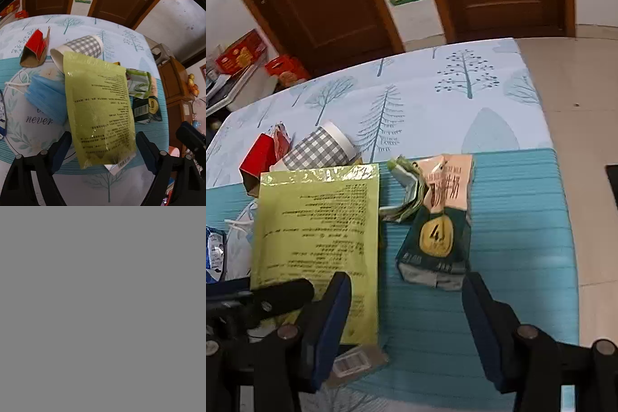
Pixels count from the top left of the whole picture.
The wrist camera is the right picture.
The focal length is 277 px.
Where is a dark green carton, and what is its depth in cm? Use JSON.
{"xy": [437, 251], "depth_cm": 19.0}
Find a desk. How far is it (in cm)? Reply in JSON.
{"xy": [496, 85], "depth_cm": 31.0}
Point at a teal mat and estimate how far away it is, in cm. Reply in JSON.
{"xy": [518, 256], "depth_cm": 20.3}
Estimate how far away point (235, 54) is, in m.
1.456
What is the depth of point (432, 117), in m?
0.312
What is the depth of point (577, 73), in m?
1.182
